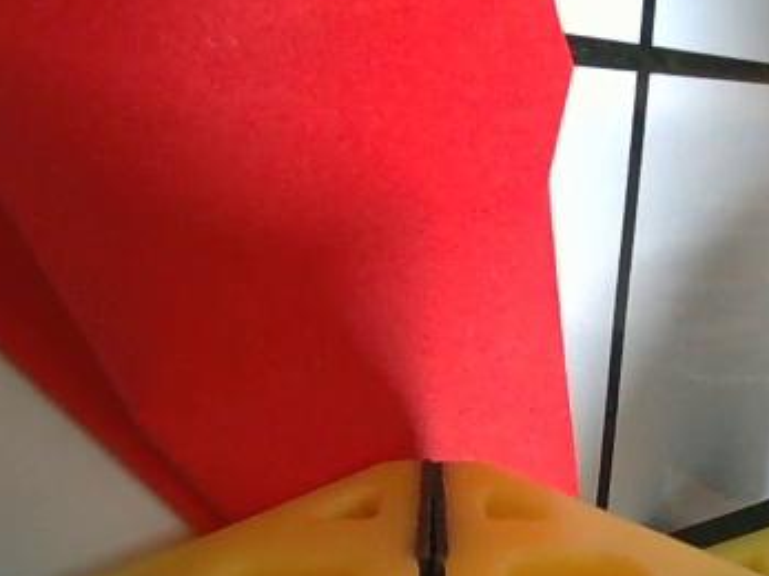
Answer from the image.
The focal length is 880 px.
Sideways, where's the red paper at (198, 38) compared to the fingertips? Left 1.9 cm.
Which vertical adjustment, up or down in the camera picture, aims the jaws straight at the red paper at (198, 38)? Up.
